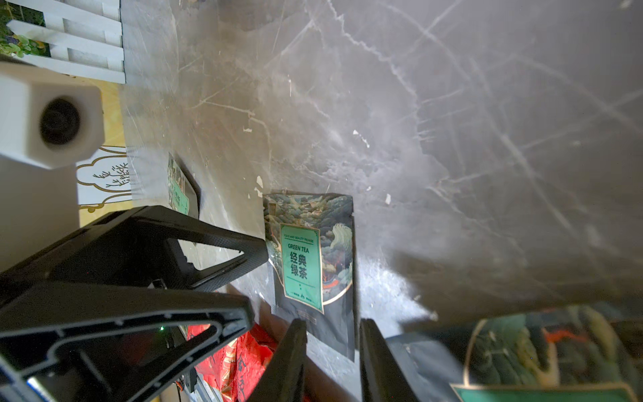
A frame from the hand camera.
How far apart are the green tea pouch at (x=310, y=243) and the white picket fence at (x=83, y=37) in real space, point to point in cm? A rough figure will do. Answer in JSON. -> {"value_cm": 50}
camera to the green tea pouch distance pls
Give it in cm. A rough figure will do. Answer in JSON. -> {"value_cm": 15}
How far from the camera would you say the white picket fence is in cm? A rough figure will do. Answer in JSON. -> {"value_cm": 35}
